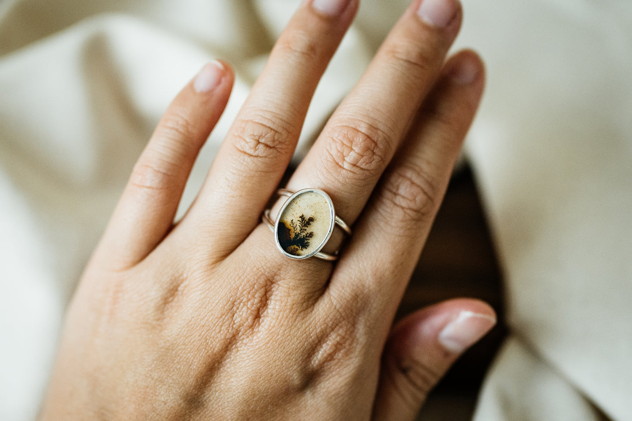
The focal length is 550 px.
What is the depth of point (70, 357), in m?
0.151
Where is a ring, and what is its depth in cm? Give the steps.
Location: (305, 224)
Edges: (266, 209), (337, 251)
Size in pixels = √((337 − 266)² + (251 − 209)²) = 82 px
Physical size ≈ 2.0 cm
Depth = focal length × physical size ÷ size in pixels = 550 × 2.0 ÷ 82 = 13.4 cm
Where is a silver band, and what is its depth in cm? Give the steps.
Location: (335, 222)
Edges: (268, 208), (349, 235)
Size in pixels = √((349 − 268)² + (235 − 208)²) = 85 px
Physical size ≈ 2.2 cm
Depth = focal length × physical size ÷ size in pixels = 550 × 2.2 ÷ 85 = 14.2 cm
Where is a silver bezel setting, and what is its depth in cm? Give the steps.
Location: (330, 222)
Edges: (285, 254), (324, 192)
Size in pixels = √((324 − 285)² + (254 − 192)²) = 73 px
Physical size ≈ 1.8 cm
Depth = focal length × physical size ÷ size in pixels = 550 × 1.8 ÷ 73 = 13.6 cm
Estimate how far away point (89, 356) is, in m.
0.147
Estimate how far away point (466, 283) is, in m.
0.184
